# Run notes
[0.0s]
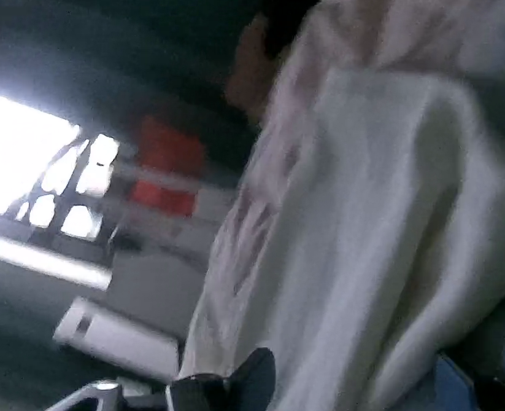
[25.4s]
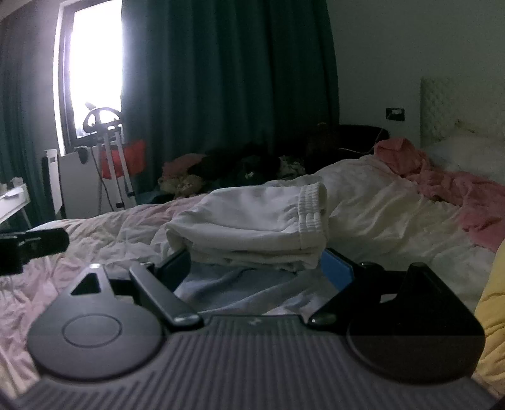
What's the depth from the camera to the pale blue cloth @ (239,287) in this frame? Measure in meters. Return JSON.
{"answer_m": 0.37}

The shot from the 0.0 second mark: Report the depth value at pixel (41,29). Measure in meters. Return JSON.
{"answer_m": 1.36}

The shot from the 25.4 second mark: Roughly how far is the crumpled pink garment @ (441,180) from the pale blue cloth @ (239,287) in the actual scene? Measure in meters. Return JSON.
{"answer_m": 0.76}

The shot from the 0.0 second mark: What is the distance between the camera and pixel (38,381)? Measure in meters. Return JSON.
{"answer_m": 1.89}

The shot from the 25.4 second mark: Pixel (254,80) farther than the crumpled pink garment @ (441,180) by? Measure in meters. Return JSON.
{"answer_m": 0.91}

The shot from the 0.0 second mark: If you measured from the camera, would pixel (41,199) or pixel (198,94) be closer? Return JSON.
{"answer": "pixel (41,199)"}

